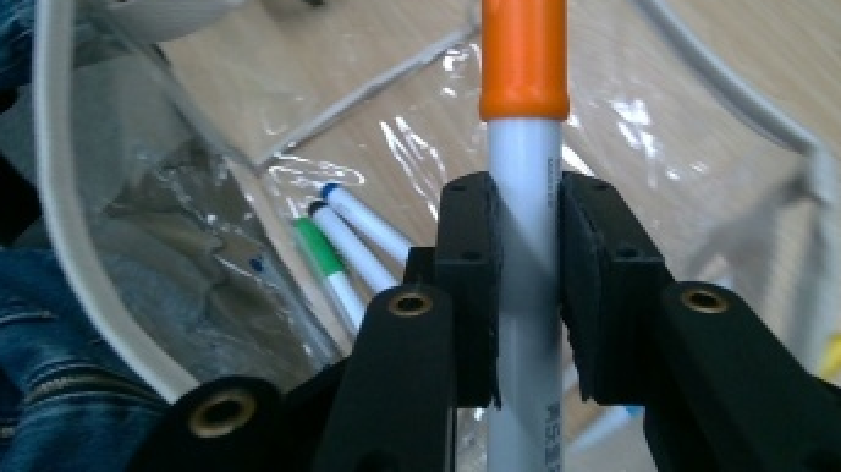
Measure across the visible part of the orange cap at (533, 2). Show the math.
Real size ~ 1.8 cm
Edge pixels: (482, 2), (565, 2)
Size in pixels = 565 - 482 = 83 px
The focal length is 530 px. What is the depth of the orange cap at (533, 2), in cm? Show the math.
Depth = focal length * real size / size in pixels = 530 * 1.8 / 83 = 11.5 cm
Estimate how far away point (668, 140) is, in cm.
37.4
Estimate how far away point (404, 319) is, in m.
0.071
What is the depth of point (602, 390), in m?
0.082
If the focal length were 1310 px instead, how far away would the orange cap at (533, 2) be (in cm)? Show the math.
Depth = focal length * real size / size in pixels = 1310 * 1.8 / 83 = 28.4 cm
